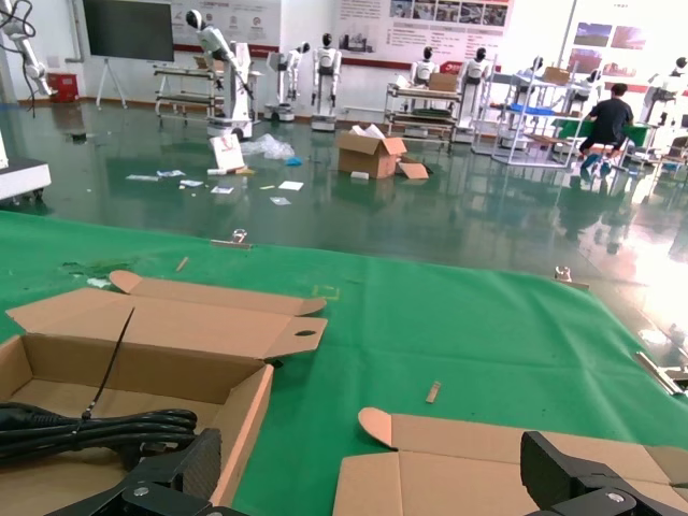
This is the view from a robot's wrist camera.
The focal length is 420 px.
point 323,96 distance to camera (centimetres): 551
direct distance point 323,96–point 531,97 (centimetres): 256
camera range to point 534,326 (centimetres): 58
